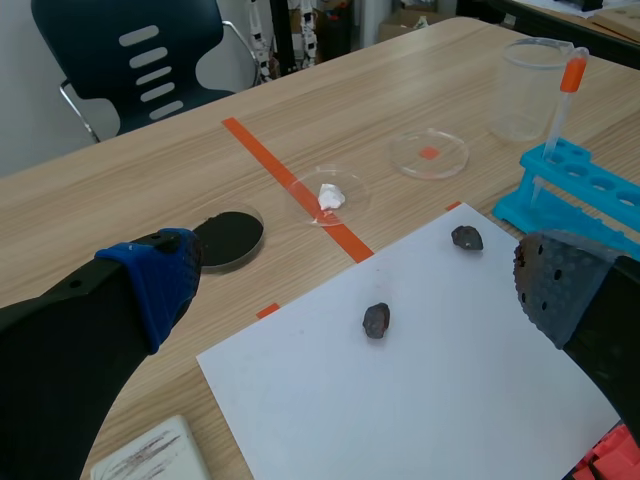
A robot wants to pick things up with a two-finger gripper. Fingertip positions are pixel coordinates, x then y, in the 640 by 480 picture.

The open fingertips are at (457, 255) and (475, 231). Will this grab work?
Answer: Yes

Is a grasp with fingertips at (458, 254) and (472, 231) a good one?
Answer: Yes

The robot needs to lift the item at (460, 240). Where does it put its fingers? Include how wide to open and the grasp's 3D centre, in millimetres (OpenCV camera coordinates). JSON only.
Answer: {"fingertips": [[441, 239], [491, 246]], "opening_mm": 45, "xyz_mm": [134, -4, 368]}

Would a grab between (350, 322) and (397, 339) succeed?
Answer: Yes

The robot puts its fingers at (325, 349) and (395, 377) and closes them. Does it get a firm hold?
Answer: No

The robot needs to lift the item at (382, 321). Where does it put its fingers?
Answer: [[352, 316], [400, 332]]

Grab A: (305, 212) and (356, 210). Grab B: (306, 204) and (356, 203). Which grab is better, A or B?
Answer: B

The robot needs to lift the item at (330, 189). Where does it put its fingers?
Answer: [[309, 201], [353, 198]]

